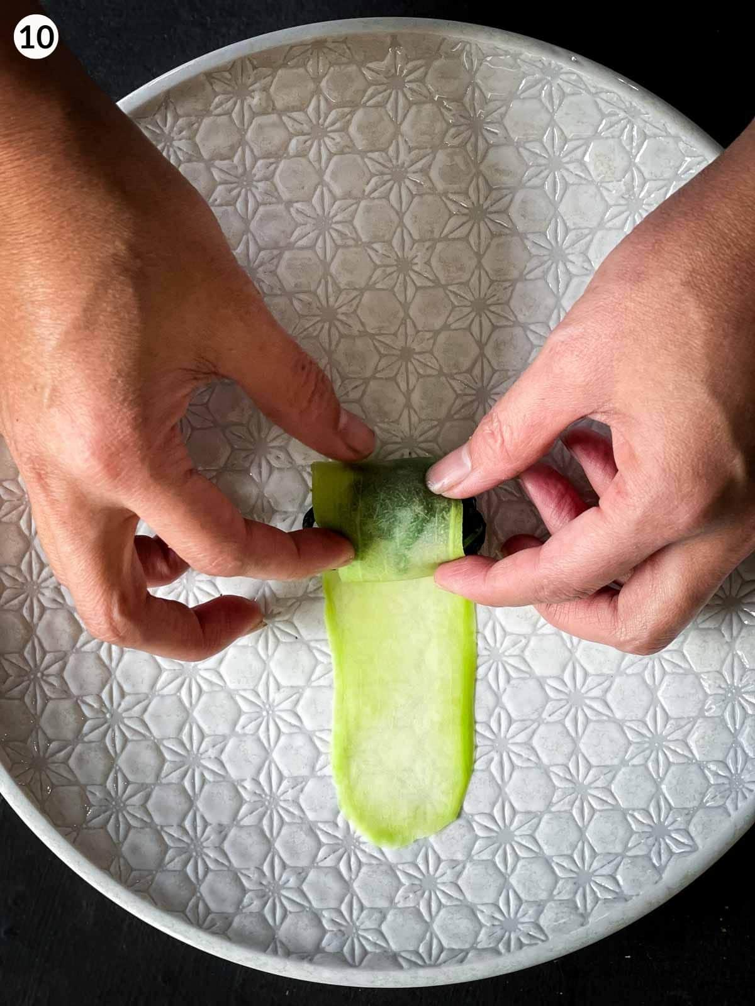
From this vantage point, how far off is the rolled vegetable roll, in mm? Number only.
388
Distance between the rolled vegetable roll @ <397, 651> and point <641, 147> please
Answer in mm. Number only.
182
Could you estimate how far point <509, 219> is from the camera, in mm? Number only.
382
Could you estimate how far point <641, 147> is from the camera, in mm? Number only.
381
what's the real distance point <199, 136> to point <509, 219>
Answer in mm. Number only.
103
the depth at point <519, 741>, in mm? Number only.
385
